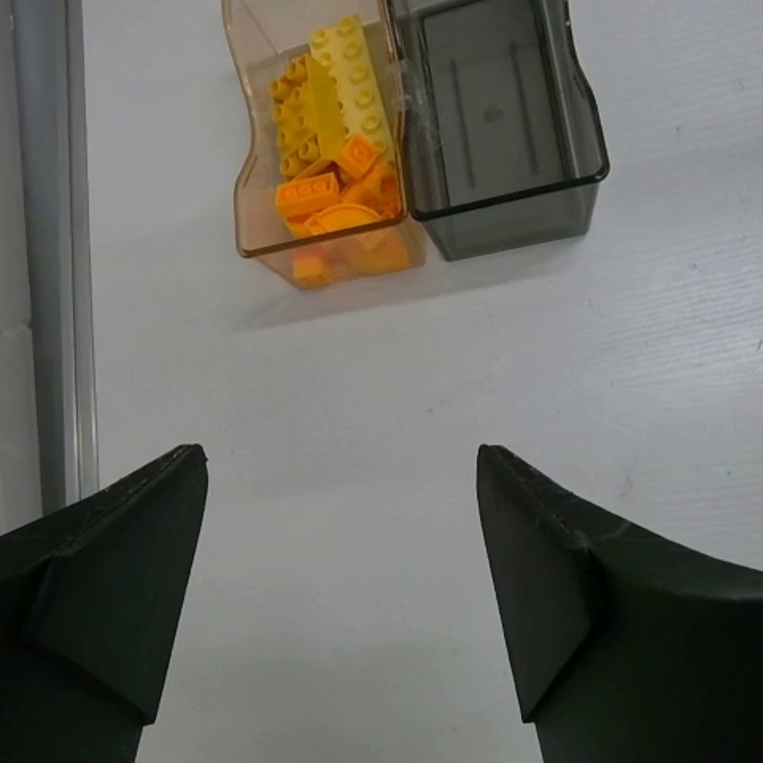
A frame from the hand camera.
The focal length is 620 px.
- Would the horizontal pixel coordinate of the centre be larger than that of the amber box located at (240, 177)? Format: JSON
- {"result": "yes"}
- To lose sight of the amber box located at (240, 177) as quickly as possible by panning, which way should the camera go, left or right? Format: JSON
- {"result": "right"}
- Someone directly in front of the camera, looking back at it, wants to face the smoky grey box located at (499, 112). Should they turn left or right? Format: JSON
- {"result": "left"}
